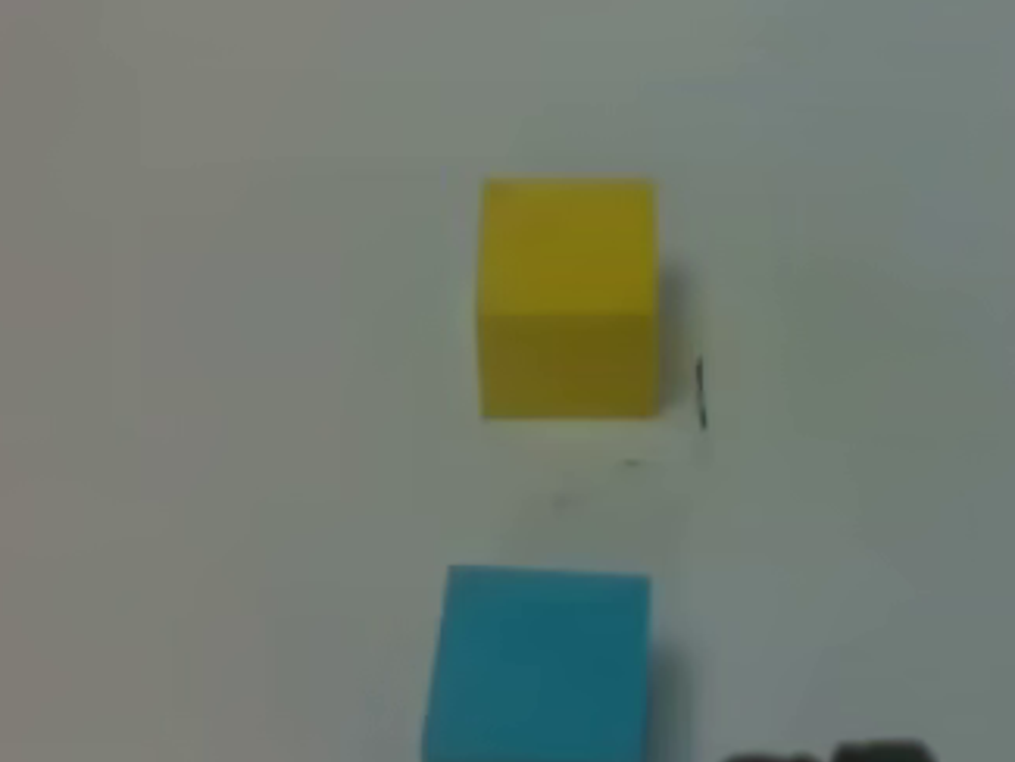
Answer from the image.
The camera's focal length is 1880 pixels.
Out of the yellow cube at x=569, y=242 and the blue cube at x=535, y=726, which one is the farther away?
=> The yellow cube
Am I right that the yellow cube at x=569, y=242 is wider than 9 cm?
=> No
